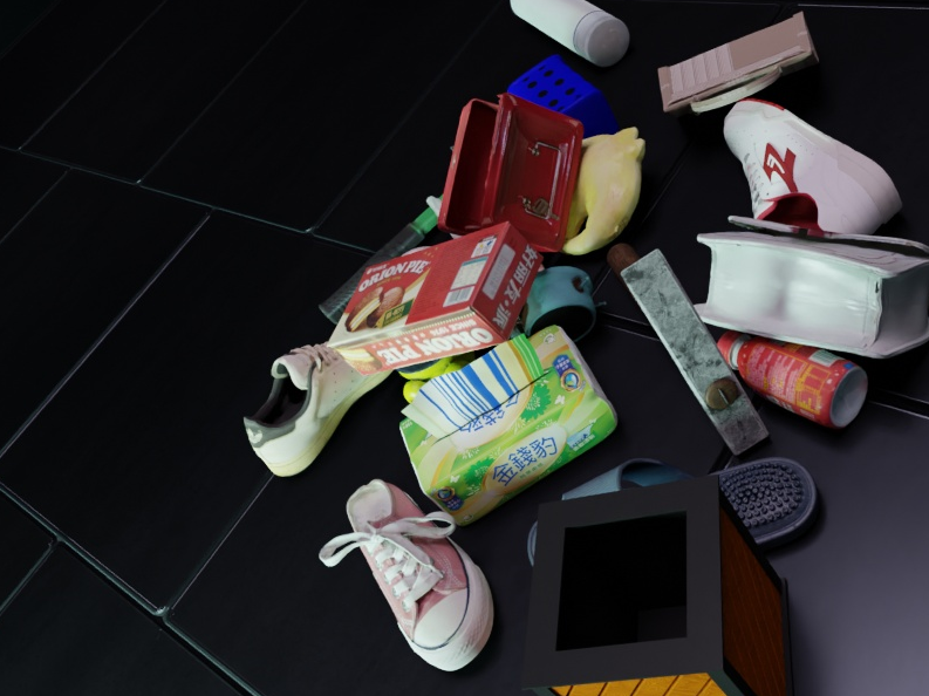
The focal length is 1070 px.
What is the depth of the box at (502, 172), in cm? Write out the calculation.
Opposite edges: (504, 92), (476, 230)
True size parallel to the image plane ≈ 16.0 cm
Apparent size = √((504 - 476)² + (230 - 92)²) = 141 px
Distance = focal length × true size / apparent size = 1070 × 16.0 / 141 = 121.4 cm
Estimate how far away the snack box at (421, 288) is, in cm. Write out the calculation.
Opposite edges: (330, 336), (539, 269)
True size parallel to the image plane ≈ 22.8 cm
Apparent size = √((539 - 330)² + (336 - 269)²) = 219 px
Distance = focal length × true size / apparent size = 1070 × 22.8 / 219 = 111.4 cm
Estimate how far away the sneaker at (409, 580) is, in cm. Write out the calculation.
Opposite edges: (347, 500), (488, 639)
True size parallel to the image plane ≈ 18.5 cm
Apparent size = √((488 - 347)² + (639 - 500)²) = 198 px
Distance = focal length × true size / apparent size = 1070 × 18.5 / 198 = 100.0 cm
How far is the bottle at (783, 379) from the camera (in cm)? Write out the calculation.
Opposite edges: (716, 343), (864, 402)
True size parallel to the image plane ≈ 14.1 cm
Apparent size = √((864 - 716)² + (402 - 343)²) = 159 px
Distance = focal length × true size / apparent size = 1070 × 14.1 / 159 = 94.9 cm
